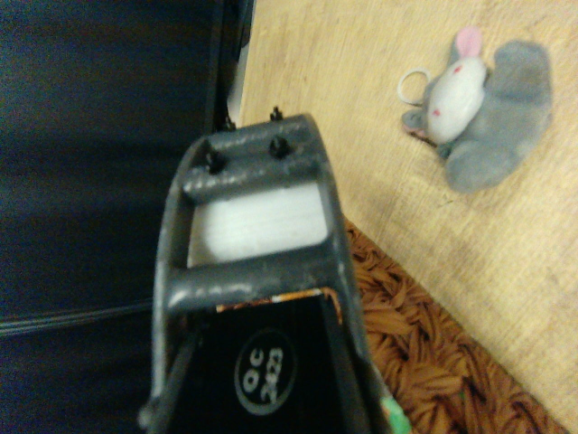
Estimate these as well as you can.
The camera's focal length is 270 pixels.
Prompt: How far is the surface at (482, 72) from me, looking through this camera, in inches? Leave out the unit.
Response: 5.4

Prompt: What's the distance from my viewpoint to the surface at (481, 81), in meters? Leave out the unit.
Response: 0.136

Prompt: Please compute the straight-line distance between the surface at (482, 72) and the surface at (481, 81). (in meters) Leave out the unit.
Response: 0.005

